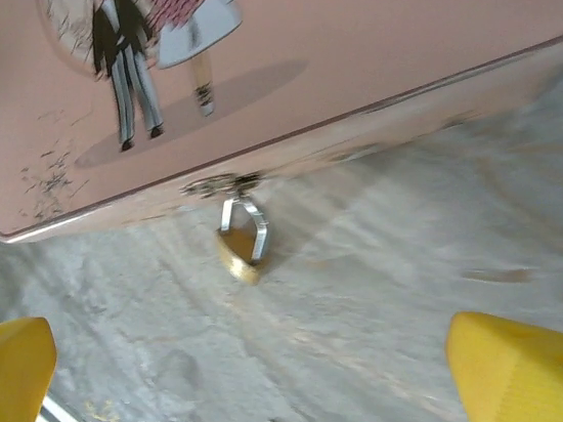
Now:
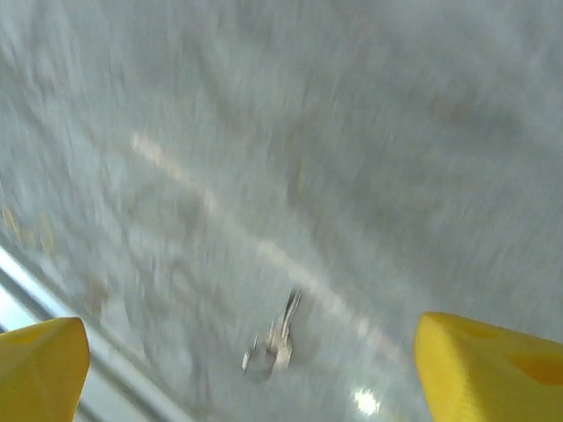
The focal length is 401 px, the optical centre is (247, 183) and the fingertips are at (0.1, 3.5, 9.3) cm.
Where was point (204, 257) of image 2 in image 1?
[207, 405]
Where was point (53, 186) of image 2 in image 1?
[111, 377]
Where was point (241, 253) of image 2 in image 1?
[229, 397]
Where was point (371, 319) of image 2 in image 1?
out of view
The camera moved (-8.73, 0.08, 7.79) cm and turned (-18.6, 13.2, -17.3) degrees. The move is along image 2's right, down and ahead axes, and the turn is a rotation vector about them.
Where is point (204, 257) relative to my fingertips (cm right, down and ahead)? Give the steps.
Same point in image 1: (207, 405)
Lens distortion: small
Without the rotation = (207, 405) rotated by (18.6, -13.2, 17.3) degrees = (76, 233)
Shift in x = 76 - 204 = -128 px
Pixels from centre = 76 - 247 = -171 px
Depth = (focal length · move right - pixels from centre · move ahead) / shift = (401 · (-8.73) - (-171) · 7.79) / (-128) = (-3500.73 - (-1332.09)) / (-128) = -2168.64 / (-128) = 16.9 cm
Right of the camera = (x - centre x) · depth / focal length = (204 - 247) · 16.9 / 401 = -1.8 cm
Down from the camera = (y - centre y) · depth / focal length = (257 - 183) · 16.9 / 401 = 3.1 cm
From the fingertips = (right, down, depth) - fingertips = (-1.8, 3.1, 16.9) - (0.1, 3.5, 9.3) = (-1.9, -0.4, 7.6) cm
Would closing now pinch that exact spot? no
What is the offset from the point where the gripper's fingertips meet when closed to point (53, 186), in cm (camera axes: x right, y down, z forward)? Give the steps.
Same point in image 1: (111, 377)
Lens distortion: small
Without the rotation = (111, 377) rotated by (18.6, -13.2, 17.3) degrees = (-21, 186)
Shift in x = -21 - 53 = -74 px
Pixels from centre = -21 - 247 = -268 px
Depth = (focal length · move right - pixels from centre · move ahead) / shift = (401 · (-8.73) - (-268) · 7.79) / (-74) = (-3500.73 - (-2087.72)) / (-74) = -1413.01 / (-74) = 19.1 cm
Right of the camera = (x - centre x) · depth / focal length = (53 - 247) · 19.1 / 401 = -9.2 cm
Down from the camera = (y - centre y) · depth / focal length = (186 - 183) · 19.1 / 401 = 0.1 cm
From the fingertips = (right, down, depth) - fingertips = (-9.2, 0.1, 19.1) - (0.1, 3.5, 9.3) = (-9.3, -3.4, 9.8) cm
Would closing now pinch that exact spot? no
